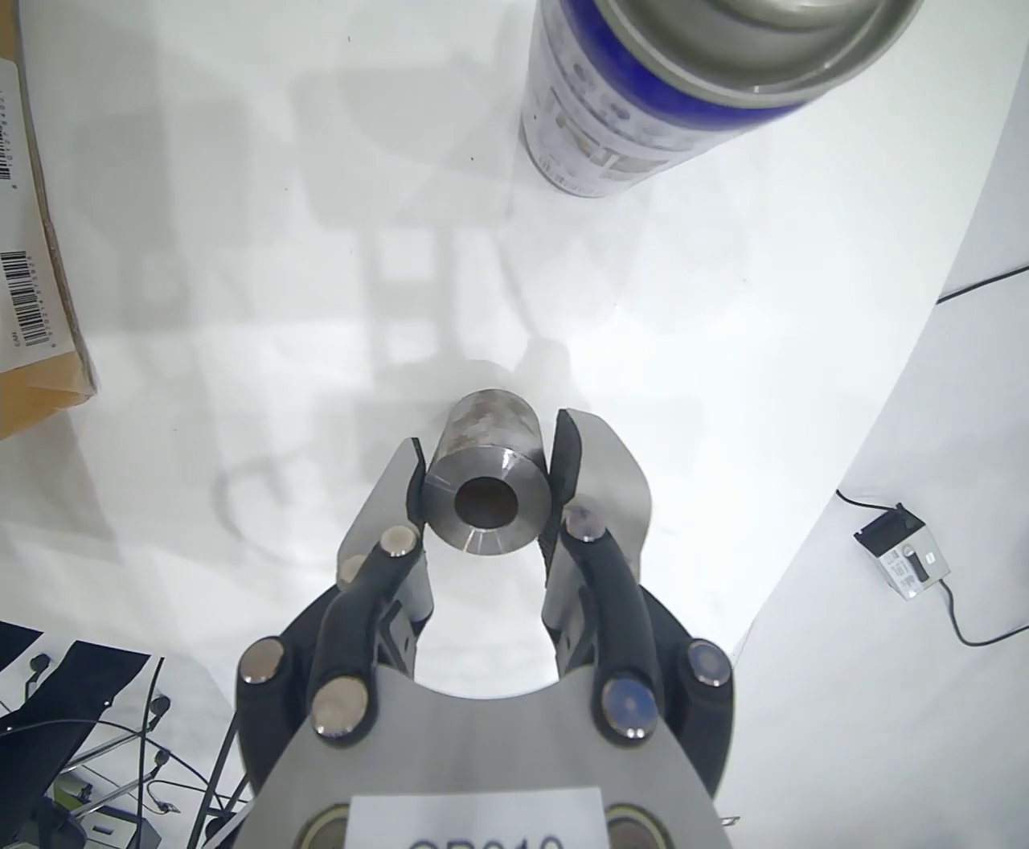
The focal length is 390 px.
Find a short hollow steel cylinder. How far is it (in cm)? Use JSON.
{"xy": [486, 474], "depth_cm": 10.3}
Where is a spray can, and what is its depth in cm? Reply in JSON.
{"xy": [643, 97], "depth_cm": 4.7}
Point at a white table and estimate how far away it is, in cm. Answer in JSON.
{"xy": [242, 201], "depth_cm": 12.3}
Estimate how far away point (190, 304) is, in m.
0.138
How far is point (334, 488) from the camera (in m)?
0.172
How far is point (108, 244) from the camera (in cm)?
12.9
